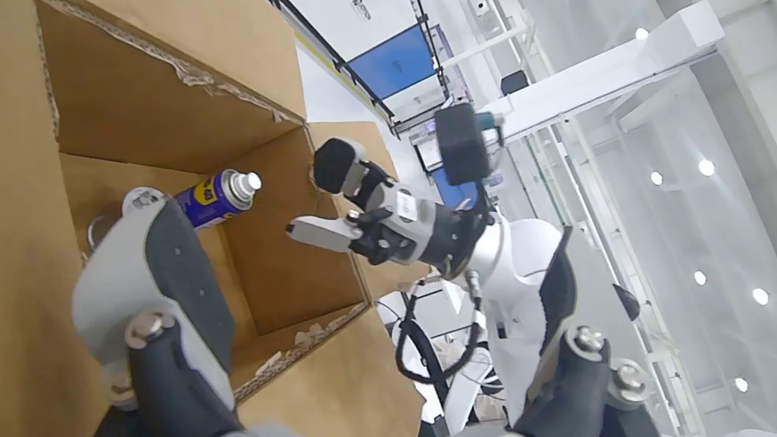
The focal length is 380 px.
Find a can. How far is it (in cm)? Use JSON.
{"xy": [220, 197], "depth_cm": 35.8}
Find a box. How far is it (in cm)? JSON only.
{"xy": [174, 72], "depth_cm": 27.5}
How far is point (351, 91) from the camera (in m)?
4.32
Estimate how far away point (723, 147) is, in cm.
443.5
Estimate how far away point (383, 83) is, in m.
4.71
